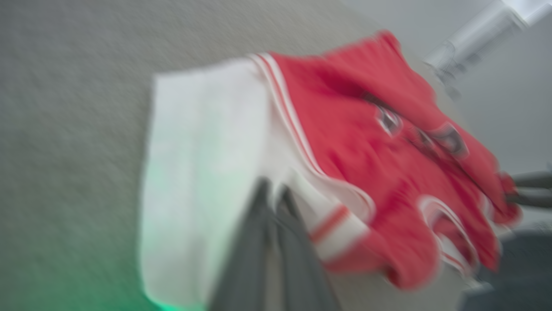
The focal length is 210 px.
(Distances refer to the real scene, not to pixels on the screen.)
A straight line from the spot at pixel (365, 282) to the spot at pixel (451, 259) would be 11.0 centimetres long.
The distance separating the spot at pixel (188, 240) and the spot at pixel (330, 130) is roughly 10.7 centimetres.
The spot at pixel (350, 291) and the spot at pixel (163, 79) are 14.4 centimetres apart.
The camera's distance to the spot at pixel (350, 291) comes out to 11.3 centimetres.
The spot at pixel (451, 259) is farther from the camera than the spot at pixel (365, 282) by 5.1 centimetres.
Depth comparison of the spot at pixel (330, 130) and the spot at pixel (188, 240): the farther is the spot at pixel (330, 130).
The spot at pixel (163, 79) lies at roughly 9.8 centimetres from the camera.
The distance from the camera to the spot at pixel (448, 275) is 16.8 centimetres.
